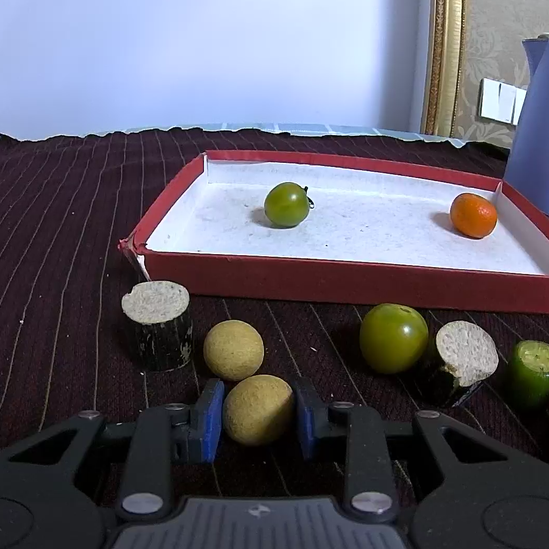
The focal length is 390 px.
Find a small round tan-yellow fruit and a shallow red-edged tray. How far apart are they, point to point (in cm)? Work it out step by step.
Small round tan-yellow fruit: pixel (260, 403), depth: about 13.1 cm
Shallow red-edged tray: pixel (376, 238), depth: about 28.8 cm
Gap across the image: about 12.0 cm
Depth gap = 28.8 - 13.1 = 15.7 cm
Straight-line distance = sqrt(gap across the image^2 + depth gap^2) = sqrt(12.0^2 + 15.7^2) = 19.8 cm
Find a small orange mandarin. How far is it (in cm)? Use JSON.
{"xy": [472, 212], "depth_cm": 28.1}
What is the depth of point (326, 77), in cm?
78.1
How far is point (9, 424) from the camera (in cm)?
14.4
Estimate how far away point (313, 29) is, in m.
0.716
